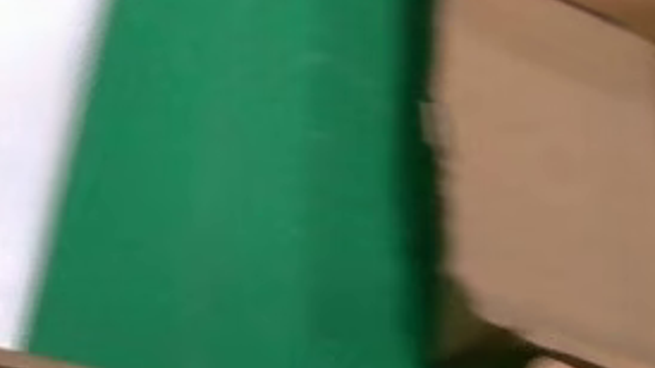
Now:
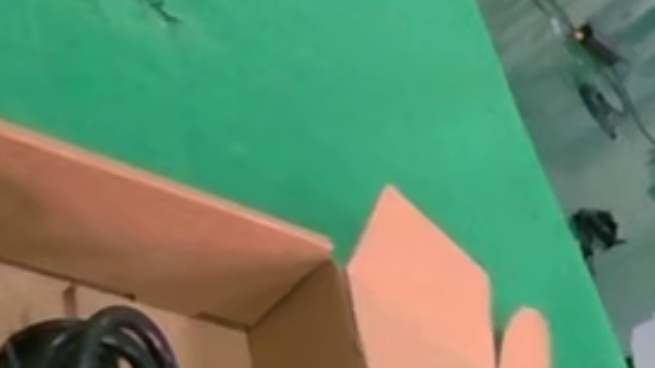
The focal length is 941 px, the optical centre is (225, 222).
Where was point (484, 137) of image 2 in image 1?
out of view
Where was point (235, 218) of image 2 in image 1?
out of view
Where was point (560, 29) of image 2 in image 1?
out of view
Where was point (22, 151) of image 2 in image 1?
out of view
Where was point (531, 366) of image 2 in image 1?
out of view
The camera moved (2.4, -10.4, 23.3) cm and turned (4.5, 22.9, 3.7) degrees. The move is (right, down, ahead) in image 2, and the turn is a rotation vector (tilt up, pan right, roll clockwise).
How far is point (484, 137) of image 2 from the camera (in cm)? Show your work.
Match in image 1: out of view, so can't triangulate
Estimated depth ≈ 64.0 cm
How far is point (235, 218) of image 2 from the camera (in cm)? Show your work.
Match in image 1: out of view, so can't triangulate
Estimated depth ≈ 32.7 cm
